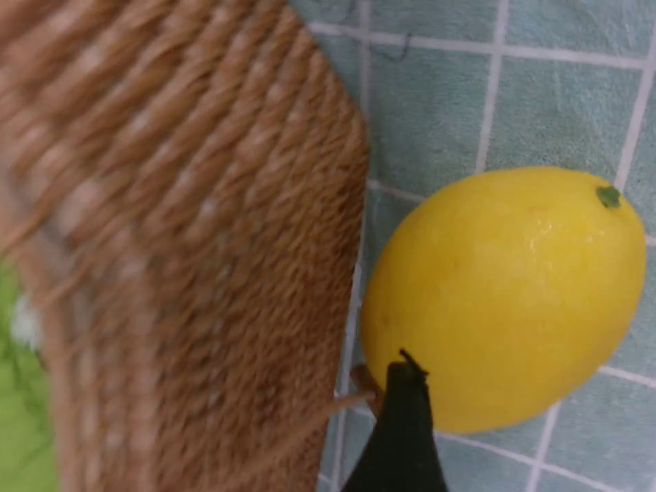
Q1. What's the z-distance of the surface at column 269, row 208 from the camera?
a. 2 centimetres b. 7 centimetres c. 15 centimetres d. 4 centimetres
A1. c

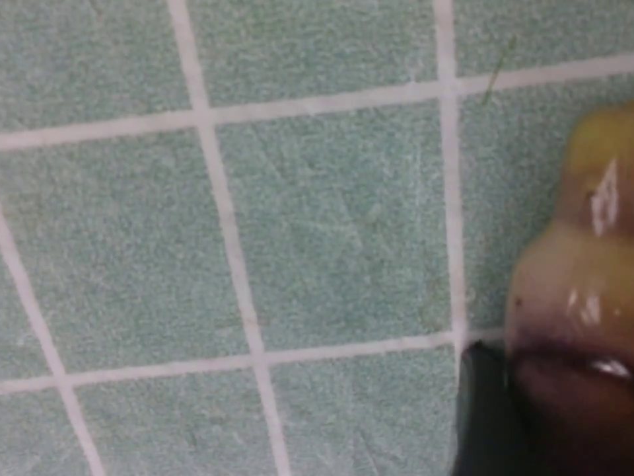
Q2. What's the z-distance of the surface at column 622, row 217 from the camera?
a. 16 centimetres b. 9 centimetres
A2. b

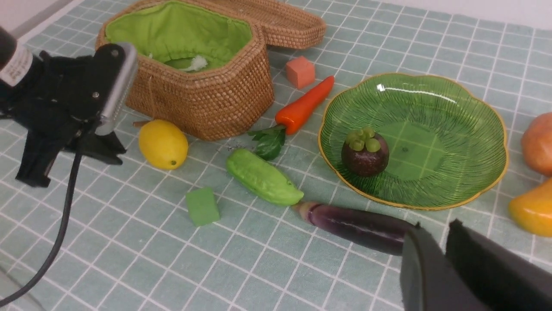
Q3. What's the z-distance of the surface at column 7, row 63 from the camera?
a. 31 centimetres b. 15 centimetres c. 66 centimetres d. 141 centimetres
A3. a

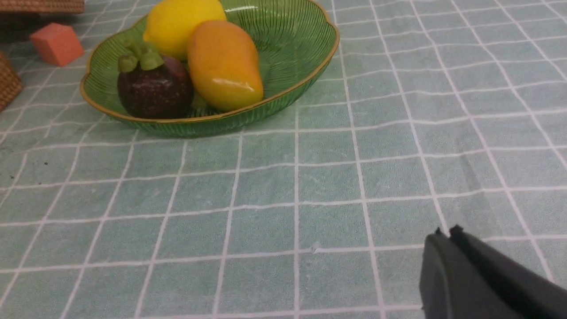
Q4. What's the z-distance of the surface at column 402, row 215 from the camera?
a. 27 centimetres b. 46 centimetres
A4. a

